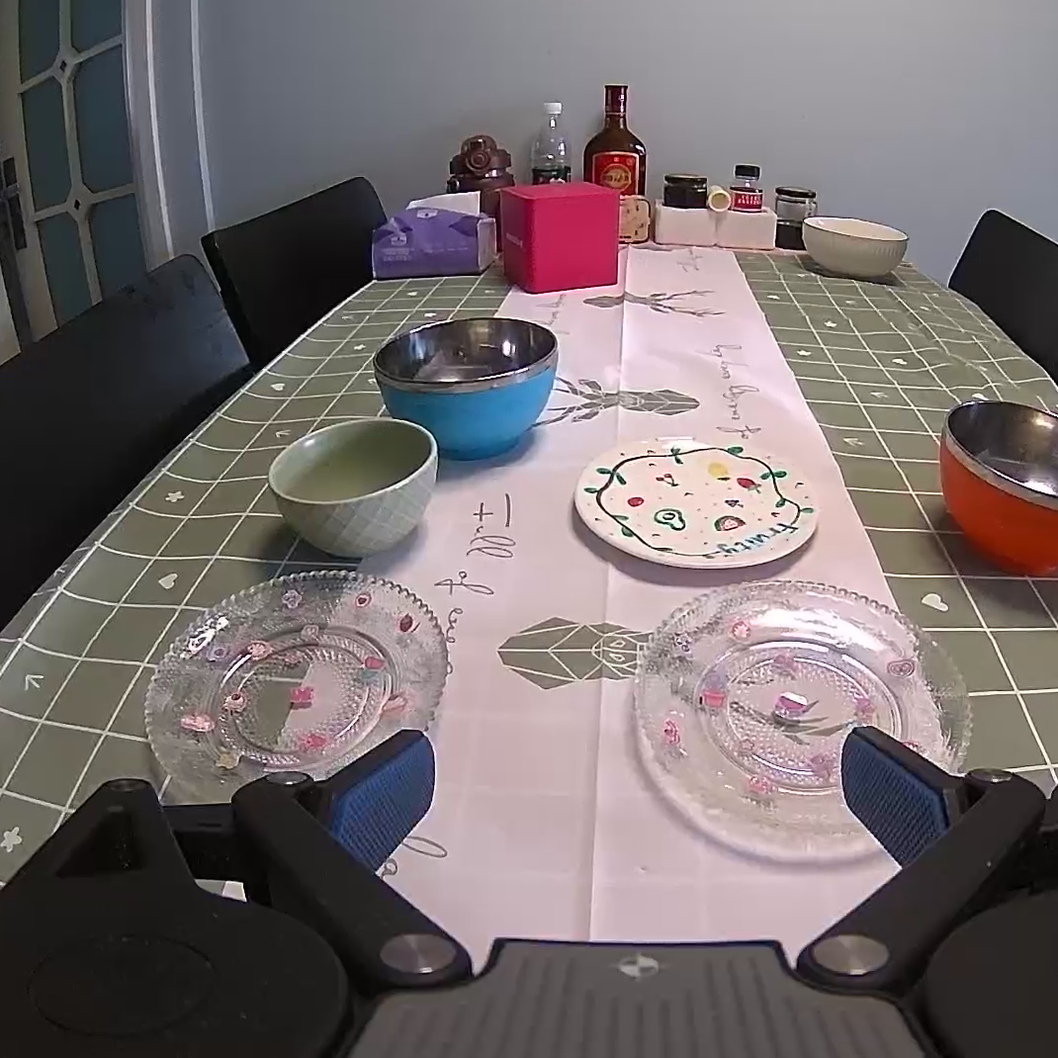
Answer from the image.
Which way should I slide the picture under the crop box to centre the white bowl @ (854, 244), right or left?
left
If this image were displayed mirrored, would the white bowl @ (854, 244) show up on the right or left half?
left
If the photo were rotated 360 degrees, which side would the painted white plate @ (694, 498) end up on, left or right?
right
